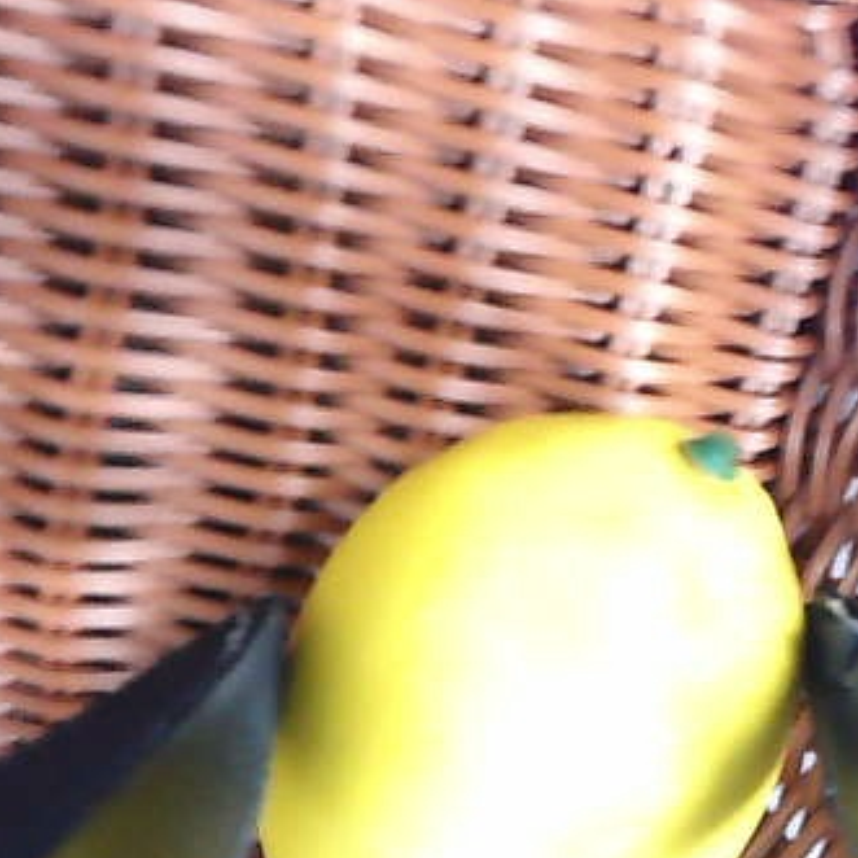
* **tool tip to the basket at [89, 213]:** 3.0 inches
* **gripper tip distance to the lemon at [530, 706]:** 0.4 inches
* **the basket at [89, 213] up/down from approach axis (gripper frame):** up: 1.7 inches
